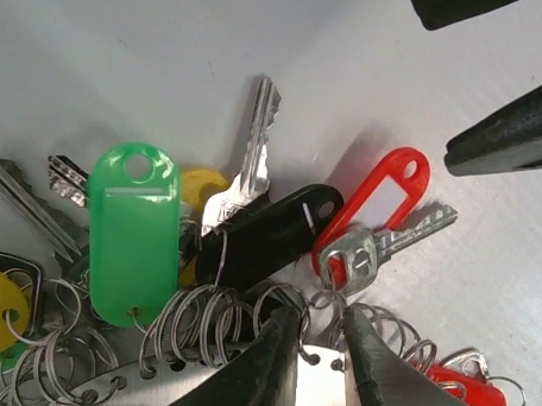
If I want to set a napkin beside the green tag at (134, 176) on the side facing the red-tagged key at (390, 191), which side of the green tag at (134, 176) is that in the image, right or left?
right
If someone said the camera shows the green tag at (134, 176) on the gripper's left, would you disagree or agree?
agree
